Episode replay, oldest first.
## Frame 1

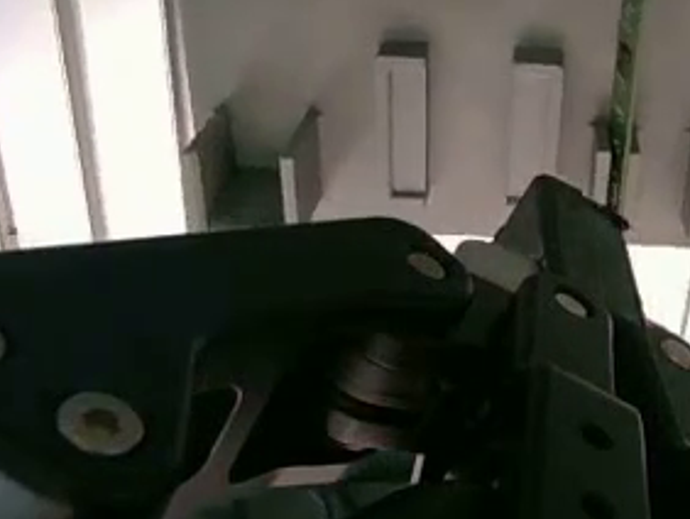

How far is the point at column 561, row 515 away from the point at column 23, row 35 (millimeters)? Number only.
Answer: 340
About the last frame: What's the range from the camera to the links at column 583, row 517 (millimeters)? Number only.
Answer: 81
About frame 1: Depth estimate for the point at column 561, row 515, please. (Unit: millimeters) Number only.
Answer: 80
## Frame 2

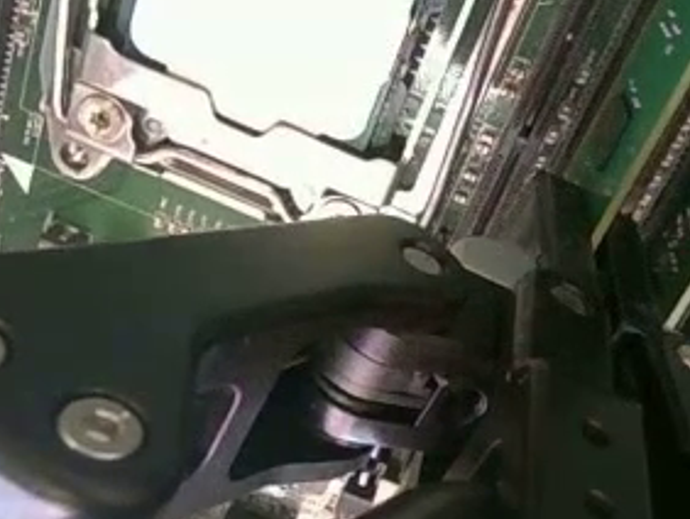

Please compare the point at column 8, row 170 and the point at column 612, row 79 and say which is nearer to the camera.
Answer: point at column 612, row 79
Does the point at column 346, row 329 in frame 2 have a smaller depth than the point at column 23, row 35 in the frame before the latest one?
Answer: yes
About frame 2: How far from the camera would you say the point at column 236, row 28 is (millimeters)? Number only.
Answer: 168
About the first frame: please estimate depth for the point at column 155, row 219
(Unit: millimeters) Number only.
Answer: 406
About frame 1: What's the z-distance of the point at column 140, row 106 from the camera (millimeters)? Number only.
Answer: 382
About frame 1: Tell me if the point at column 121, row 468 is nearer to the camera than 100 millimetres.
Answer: yes
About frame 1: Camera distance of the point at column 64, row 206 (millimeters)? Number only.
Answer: 410
